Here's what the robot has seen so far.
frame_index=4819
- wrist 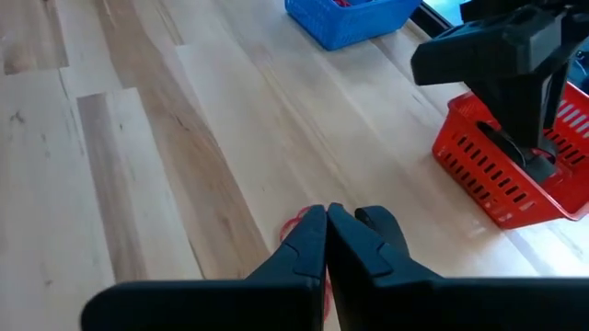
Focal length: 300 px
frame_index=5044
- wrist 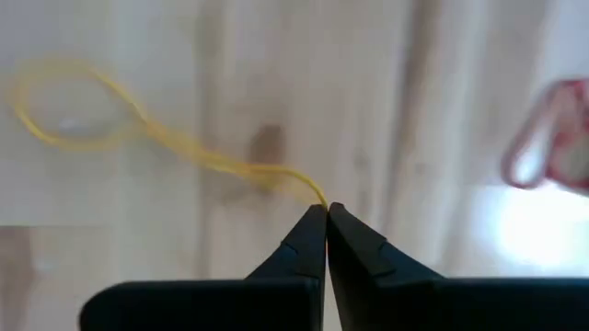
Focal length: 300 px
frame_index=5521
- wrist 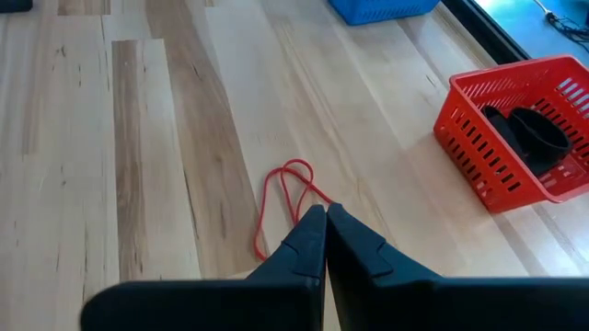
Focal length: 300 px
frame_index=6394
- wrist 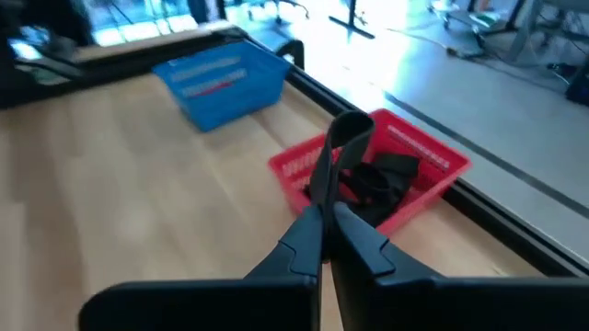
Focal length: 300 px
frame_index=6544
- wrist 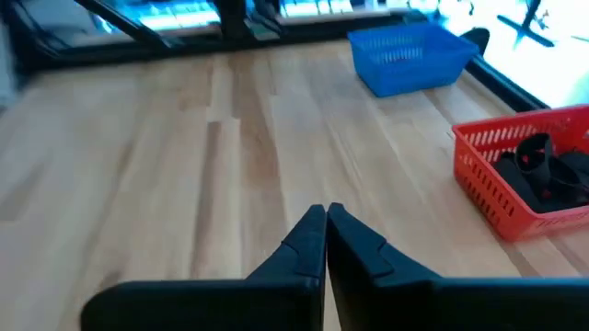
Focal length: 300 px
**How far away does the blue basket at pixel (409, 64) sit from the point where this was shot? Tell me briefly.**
The camera is 388 millimetres from the blue basket at pixel (409, 64).

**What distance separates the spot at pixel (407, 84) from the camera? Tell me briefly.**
It's 413 millimetres away.

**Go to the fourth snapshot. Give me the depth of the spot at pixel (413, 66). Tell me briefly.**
2465 millimetres, roughly.

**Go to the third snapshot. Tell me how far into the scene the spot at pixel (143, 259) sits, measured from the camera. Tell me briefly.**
Somewhere near 179 millimetres.

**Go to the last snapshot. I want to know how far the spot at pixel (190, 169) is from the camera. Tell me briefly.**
Roughly 340 millimetres.

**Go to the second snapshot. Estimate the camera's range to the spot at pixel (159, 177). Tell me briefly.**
The camera is 131 millimetres from the spot at pixel (159, 177).

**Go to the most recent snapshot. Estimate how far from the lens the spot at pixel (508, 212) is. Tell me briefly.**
238 millimetres, roughly.

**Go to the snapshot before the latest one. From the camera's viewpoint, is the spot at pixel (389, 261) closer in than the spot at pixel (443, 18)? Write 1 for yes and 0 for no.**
1

